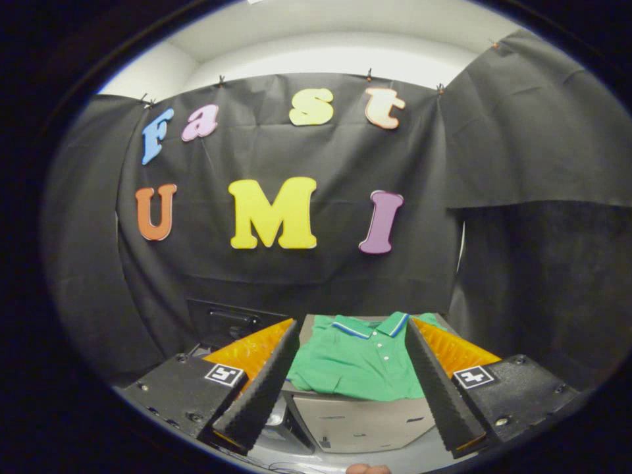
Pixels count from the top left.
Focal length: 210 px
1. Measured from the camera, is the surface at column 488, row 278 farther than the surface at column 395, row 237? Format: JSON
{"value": false}
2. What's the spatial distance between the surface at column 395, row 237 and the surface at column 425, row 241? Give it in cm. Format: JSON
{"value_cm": 13.3}
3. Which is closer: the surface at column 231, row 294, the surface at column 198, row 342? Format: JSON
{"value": "surface at column 198, row 342"}
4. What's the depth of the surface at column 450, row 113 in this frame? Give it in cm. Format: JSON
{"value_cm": 63.9}
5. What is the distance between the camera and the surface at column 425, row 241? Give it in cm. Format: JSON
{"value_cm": 80.5}
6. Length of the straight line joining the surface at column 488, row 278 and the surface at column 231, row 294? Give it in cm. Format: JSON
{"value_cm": 106.2}
